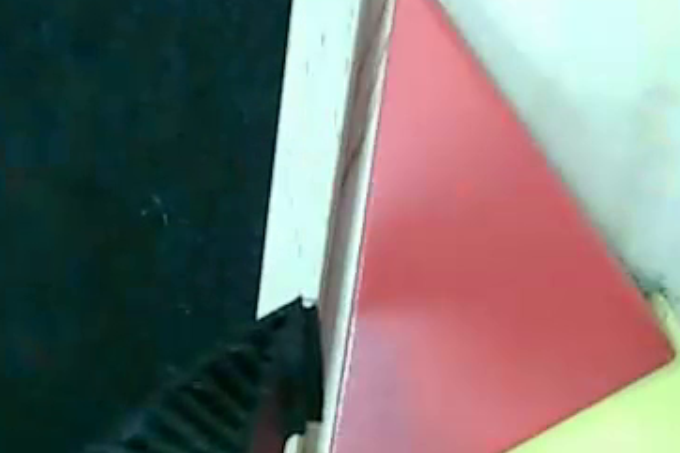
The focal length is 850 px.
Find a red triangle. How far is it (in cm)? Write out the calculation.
Position in the image: (498, 316)
Endpoints: (359, 259), (642, 300)
Size in the image = √((642 − 359)² + (300 − 259)²) = 286 px
Real size ≈ 4.6 cm
Depth = focal length × real size / size in the image = 850 × 4.6 / 286 = 13.7 cm
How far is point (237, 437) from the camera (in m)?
0.100
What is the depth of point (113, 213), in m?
0.153
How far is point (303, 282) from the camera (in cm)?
14.9
